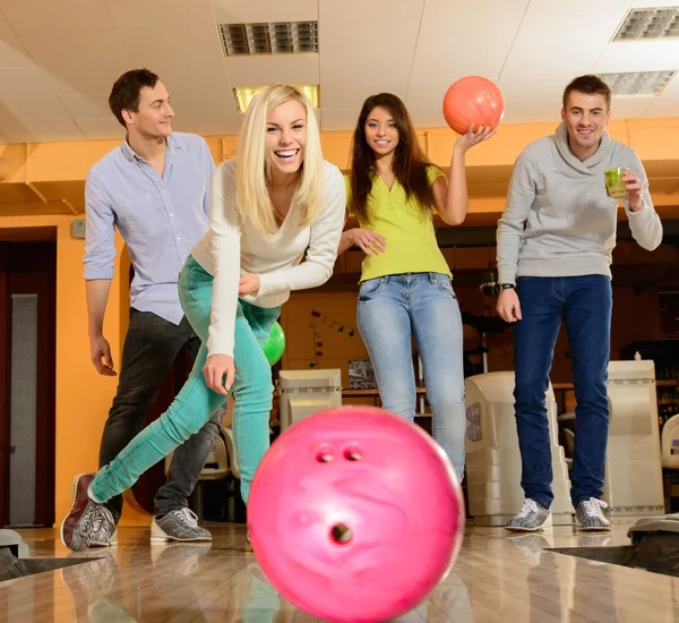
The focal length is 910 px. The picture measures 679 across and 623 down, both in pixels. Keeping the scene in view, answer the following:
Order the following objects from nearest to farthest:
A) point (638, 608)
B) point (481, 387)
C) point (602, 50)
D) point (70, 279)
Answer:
point (638, 608) < point (481, 387) < point (602, 50) < point (70, 279)

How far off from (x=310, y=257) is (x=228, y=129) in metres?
5.46

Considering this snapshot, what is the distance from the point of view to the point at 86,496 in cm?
315

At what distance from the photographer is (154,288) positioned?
3.41m

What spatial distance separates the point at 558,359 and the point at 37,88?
29.7 ft

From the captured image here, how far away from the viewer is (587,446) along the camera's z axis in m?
3.50

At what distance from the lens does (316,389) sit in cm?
557

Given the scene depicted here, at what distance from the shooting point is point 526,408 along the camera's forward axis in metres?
3.55

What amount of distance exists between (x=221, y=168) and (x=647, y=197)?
1.94 meters

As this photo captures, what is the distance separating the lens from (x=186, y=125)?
7.59m

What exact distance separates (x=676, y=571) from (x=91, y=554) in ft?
5.82

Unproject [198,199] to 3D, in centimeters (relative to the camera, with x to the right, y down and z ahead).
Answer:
(-54, -43, 350)

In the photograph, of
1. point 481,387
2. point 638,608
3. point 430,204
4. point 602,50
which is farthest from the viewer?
point 602,50

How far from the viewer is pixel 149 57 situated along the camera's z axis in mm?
6273

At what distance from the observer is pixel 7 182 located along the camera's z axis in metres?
7.75

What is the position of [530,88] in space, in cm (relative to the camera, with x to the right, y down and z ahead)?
(146, -170, 700)

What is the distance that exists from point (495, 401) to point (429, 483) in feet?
13.2

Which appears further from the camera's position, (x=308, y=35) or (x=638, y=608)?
(x=308, y=35)

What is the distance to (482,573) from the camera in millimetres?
1939

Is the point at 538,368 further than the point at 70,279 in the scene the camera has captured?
No

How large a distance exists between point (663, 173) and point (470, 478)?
13.3 ft

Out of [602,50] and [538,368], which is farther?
[602,50]

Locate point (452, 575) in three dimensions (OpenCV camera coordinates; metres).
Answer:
(0.23, 0.55, 1.90)
